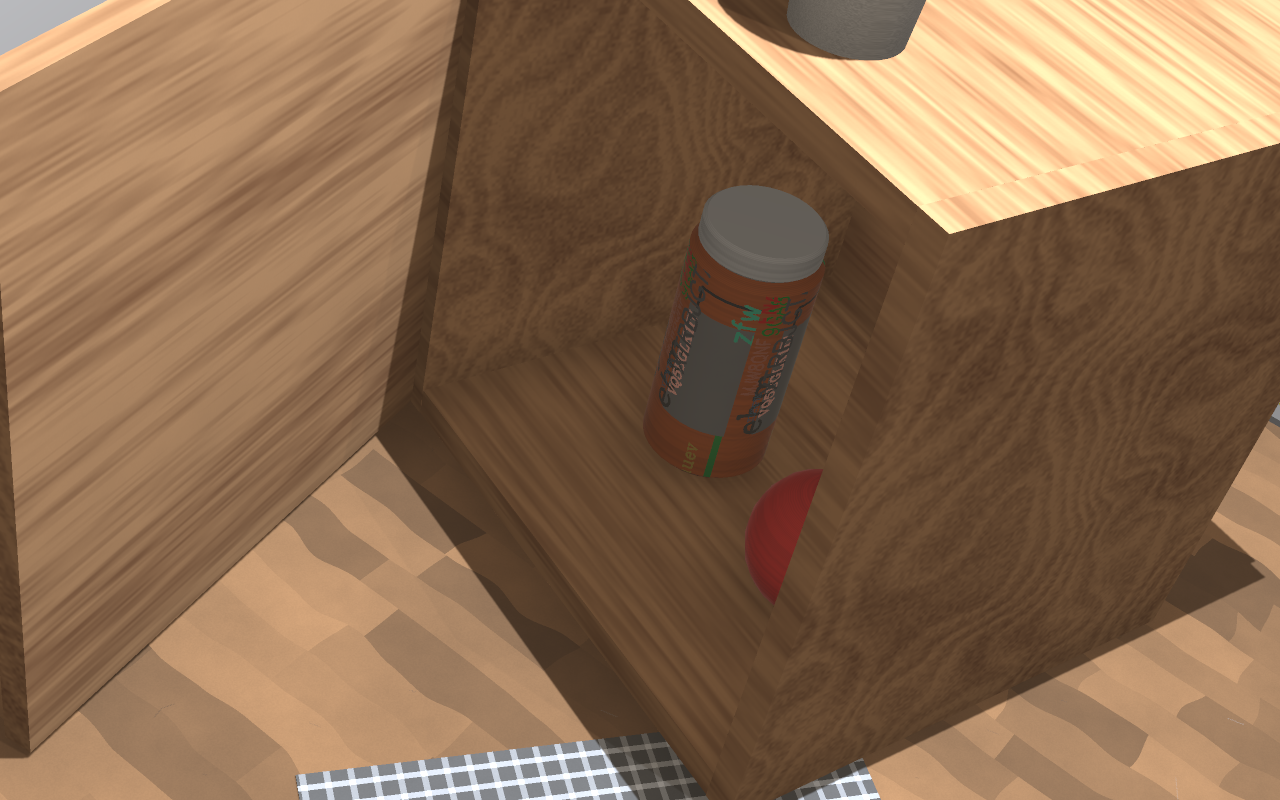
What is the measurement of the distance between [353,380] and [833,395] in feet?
0.947

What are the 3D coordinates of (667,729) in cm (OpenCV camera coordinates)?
(1.3, 15.4, 81.8)

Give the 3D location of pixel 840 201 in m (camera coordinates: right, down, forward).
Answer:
(0.121, -0.119, 1.050)

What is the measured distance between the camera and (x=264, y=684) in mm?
803

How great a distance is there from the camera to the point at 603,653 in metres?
0.851

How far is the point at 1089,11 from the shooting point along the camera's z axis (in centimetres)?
72.0

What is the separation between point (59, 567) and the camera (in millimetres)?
700

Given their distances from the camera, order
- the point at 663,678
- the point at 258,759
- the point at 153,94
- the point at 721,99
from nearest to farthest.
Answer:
1. the point at 153,94
2. the point at 258,759
3. the point at 663,678
4. the point at 721,99

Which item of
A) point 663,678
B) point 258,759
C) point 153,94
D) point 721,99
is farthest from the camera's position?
point 721,99

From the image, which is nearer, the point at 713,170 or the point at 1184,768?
the point at 1184,768

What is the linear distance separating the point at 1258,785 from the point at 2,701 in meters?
0.597

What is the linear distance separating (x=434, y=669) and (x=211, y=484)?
0.137m

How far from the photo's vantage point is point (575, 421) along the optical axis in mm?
951

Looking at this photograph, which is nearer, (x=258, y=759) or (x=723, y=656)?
(x=258, y=759)

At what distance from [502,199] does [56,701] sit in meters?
0.323

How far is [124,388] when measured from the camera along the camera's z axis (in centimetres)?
68.2

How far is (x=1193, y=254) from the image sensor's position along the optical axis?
686 millimetres

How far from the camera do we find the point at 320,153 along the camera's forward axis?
0.738m

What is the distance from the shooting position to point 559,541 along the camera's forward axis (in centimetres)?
88.2

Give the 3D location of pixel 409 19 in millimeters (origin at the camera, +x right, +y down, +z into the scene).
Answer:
(-100, -165, 756)

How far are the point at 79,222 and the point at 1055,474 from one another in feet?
1.344

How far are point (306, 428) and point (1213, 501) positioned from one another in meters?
0.453

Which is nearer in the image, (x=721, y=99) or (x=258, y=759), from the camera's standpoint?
(x=258, y=759)
